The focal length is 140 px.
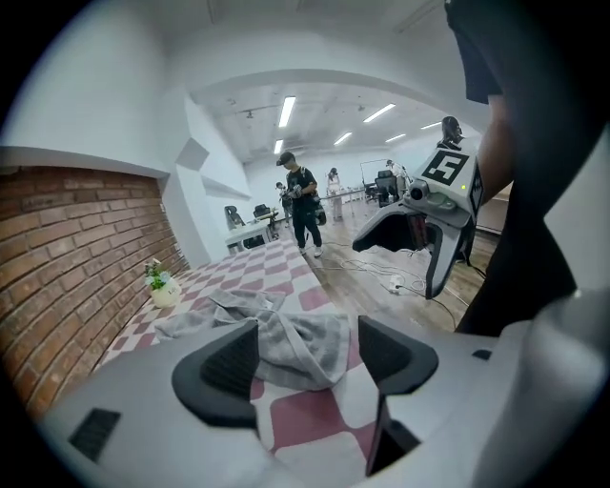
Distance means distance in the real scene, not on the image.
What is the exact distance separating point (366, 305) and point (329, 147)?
17.973ft

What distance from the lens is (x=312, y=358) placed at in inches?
6.45

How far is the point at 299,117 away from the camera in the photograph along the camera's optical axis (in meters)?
2.924

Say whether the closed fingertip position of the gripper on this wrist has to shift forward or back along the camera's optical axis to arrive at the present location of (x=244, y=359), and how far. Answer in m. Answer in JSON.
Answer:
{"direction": "back", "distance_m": 0.050}

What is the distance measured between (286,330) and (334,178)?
4.270 m

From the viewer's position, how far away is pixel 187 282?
1.862 feet

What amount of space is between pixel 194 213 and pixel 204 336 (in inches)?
48.02

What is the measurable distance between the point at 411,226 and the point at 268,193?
17.578ft

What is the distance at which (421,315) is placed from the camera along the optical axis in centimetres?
83.1

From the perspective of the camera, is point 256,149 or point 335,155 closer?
point 256,149

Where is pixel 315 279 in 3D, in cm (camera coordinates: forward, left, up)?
(38.3, -2.1, -9.0)

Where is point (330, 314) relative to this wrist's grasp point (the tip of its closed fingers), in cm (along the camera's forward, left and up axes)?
(15.4, -3.5, -7.8)

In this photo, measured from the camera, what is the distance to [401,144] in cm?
430.6

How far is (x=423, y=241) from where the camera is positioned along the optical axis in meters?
0.197

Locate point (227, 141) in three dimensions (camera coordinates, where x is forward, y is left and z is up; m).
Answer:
(2.862, 2.028, 2.649)

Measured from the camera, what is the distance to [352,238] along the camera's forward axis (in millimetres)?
2565

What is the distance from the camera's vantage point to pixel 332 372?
0.161 meters

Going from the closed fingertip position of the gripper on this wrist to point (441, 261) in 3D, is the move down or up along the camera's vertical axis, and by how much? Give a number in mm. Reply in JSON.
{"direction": "up", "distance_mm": 40}

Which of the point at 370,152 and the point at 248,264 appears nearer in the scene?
the point at 248,264

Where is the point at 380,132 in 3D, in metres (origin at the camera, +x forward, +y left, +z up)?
(4.085, -2.635, 4.134)

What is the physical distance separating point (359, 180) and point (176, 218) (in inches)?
213.53

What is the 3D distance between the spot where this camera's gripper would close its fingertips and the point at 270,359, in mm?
144

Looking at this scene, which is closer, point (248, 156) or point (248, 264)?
point (248, 264)

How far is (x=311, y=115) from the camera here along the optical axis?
2908 mm

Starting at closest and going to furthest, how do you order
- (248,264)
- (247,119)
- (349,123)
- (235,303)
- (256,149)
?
(235,303) → (248,264) → (247,119) → (349,123) → (256,149)

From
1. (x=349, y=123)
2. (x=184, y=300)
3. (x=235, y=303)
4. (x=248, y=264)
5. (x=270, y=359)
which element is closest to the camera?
(x=270, y=359)

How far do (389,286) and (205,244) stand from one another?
162.0 centimetres
